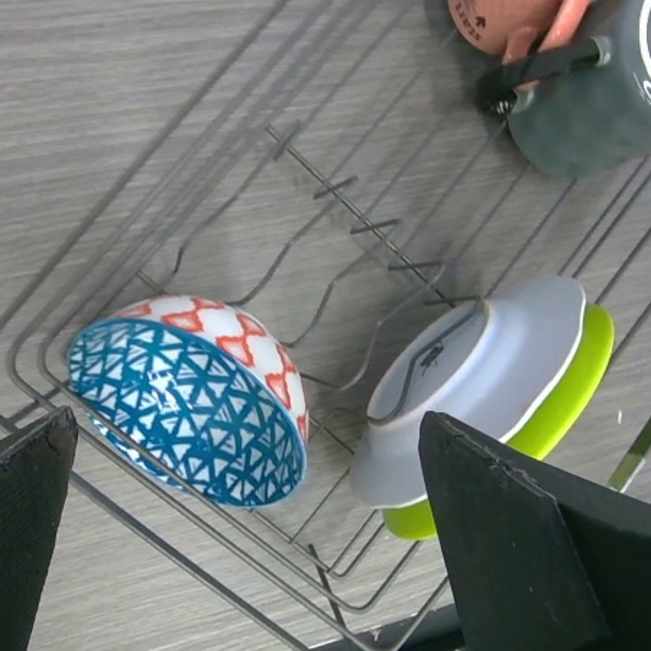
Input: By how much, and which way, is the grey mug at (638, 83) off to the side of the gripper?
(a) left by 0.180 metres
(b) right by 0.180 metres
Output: b
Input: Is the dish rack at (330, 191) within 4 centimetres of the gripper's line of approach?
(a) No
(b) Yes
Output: a
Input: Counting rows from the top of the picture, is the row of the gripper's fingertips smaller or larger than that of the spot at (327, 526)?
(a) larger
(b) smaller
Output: b
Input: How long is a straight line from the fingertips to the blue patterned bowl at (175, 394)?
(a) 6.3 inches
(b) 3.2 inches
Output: a
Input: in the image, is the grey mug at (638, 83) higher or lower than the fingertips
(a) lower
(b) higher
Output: b
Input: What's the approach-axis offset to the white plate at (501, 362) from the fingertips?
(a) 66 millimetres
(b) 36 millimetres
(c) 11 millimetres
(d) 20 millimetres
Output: a
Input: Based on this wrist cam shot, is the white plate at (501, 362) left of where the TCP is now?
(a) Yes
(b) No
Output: b
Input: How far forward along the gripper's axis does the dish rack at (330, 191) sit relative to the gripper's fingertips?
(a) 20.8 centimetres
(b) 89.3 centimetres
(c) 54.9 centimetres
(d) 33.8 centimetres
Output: a
